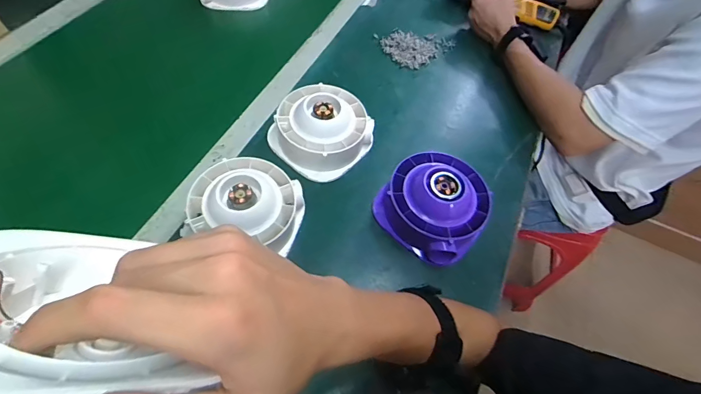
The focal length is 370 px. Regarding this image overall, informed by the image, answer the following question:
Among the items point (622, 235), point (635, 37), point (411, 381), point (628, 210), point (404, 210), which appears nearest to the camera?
point (411, 381)

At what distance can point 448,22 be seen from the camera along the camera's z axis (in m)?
0.74

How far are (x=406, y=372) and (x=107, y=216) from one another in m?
0.81

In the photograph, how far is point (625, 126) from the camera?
1.720ft

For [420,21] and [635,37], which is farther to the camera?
[420,21]

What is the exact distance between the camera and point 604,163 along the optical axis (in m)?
0.68

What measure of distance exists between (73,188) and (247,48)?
507 mm

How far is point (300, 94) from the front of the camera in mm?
537

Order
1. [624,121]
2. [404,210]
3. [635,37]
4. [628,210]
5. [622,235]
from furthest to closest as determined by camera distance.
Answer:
[622,235], [628,210], [635,37], [624,121], [404,210]

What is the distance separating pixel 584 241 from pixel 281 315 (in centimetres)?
93.7

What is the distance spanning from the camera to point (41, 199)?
0.73 meters

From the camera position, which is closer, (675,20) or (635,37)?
(675,20)

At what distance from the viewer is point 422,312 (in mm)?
295

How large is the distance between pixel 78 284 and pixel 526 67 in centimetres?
66.3

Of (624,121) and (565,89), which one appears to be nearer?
(624,121)

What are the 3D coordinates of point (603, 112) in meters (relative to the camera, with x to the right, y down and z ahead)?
(0.350, -0.119, 0.531)

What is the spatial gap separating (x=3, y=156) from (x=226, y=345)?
2.700 ft

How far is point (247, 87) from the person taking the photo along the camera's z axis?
93.1 cm

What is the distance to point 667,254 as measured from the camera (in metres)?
1.33

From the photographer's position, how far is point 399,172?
488 millimetres

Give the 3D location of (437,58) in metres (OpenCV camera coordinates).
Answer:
(0.160, -0.256, 0.684)

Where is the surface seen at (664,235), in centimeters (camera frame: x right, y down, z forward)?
(106.4, 13.0, 132.6)

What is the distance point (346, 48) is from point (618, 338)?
50.00 inches
